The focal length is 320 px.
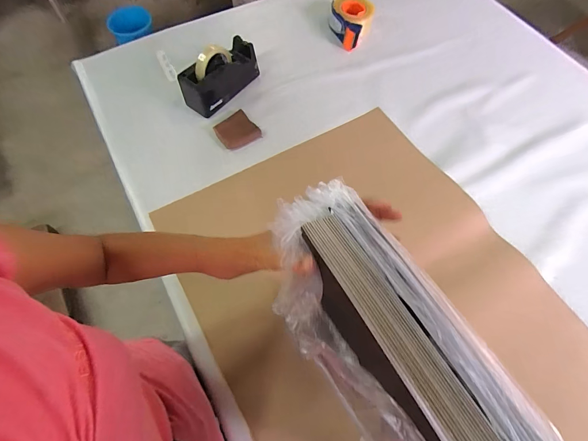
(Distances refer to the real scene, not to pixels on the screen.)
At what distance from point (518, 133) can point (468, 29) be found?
0.41m

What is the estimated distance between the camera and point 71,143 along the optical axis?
6.152ft

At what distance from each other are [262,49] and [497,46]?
70.2cm

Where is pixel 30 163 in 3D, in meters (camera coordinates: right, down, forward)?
(-1.499, -0.326, 1.833)

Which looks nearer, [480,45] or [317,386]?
[317,386]

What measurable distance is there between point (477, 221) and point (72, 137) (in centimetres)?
212.3

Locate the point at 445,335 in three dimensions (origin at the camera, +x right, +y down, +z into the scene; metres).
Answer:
(0.104, 0.079, 0.222)

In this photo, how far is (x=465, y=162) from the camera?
2.553 ft

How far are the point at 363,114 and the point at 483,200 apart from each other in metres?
0.36

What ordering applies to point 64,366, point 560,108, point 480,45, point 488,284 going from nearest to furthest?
point 64,366
point 488,284
point 560,108
point 480,45

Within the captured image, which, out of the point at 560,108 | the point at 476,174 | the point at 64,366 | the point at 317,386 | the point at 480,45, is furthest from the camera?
the point at 480,45

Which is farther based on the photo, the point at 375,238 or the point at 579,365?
the point at 579,365

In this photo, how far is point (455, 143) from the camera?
805mm

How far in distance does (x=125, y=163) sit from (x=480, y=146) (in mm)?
854

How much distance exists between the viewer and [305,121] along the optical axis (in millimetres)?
815

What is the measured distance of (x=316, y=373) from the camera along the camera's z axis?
1.848 feet

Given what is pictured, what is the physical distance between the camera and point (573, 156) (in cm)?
78.8

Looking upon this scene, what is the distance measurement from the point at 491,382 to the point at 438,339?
0.129 ft

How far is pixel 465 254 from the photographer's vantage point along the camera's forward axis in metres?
0.69

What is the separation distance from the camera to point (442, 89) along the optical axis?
89.3 cm

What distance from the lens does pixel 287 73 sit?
2.824 ft

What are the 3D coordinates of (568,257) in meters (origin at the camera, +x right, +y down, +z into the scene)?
(0.607, 0.081, 0.713)

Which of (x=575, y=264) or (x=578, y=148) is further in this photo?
(x=578, y=148)
